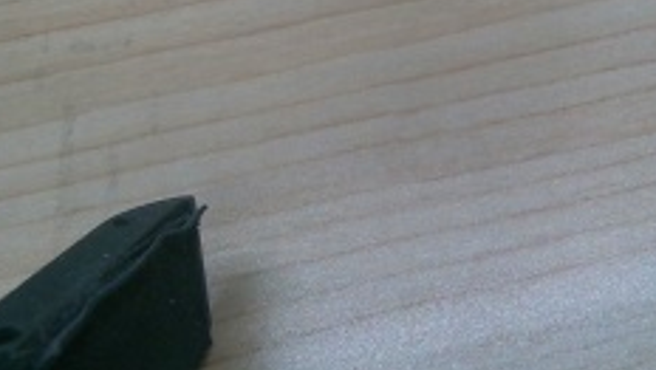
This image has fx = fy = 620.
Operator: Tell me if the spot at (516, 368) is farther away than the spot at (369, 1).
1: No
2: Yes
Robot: 1
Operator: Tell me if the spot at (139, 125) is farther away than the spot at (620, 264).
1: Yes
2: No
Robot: 1
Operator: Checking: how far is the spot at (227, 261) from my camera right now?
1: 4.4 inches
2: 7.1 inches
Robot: 1
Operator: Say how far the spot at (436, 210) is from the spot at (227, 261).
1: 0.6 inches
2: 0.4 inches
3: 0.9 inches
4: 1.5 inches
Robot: 4
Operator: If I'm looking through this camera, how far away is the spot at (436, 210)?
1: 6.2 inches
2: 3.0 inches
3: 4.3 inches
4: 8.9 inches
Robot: 3
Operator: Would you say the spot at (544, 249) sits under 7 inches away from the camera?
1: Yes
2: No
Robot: 1
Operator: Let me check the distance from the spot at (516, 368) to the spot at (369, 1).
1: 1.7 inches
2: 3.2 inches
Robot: 2
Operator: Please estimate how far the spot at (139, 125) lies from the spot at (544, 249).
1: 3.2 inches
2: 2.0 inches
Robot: 1
